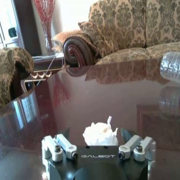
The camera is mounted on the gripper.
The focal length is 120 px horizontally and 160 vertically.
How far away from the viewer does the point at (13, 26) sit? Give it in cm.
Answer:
207 centimeters
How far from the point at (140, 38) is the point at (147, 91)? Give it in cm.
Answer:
131 centimeters
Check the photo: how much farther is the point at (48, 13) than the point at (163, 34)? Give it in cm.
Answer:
64 centimeters
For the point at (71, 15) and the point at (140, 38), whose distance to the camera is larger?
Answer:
the point at (71, 15)
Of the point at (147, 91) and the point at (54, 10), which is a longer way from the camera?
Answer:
the point at (54, 10)
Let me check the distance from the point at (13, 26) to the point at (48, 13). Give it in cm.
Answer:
64 centimeters
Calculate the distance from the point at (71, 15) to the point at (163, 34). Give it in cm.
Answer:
137 centimeters
